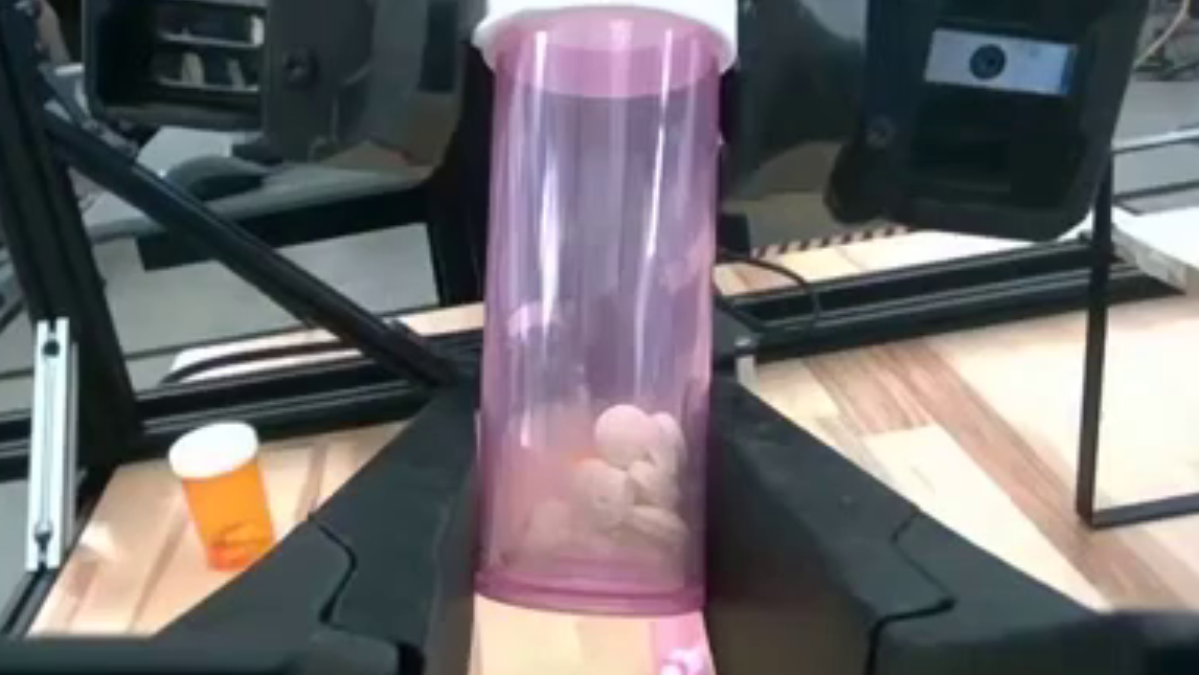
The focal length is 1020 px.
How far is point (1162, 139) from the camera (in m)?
3.19
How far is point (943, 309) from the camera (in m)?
0.66
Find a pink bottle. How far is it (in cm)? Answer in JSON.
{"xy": [607, 32], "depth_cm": 10.9}
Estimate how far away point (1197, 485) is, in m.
0.48
